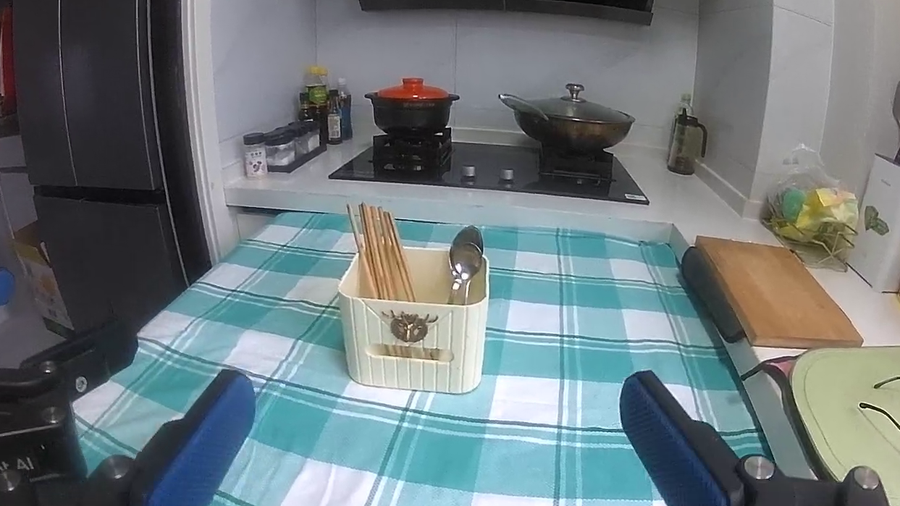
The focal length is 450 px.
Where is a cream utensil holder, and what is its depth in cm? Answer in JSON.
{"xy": [429, 342], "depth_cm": 46.4}
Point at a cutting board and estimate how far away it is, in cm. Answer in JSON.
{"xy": [778, 302], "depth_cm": 50.0}
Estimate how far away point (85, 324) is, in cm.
133.5
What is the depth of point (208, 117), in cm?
89.6
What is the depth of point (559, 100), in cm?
106.2
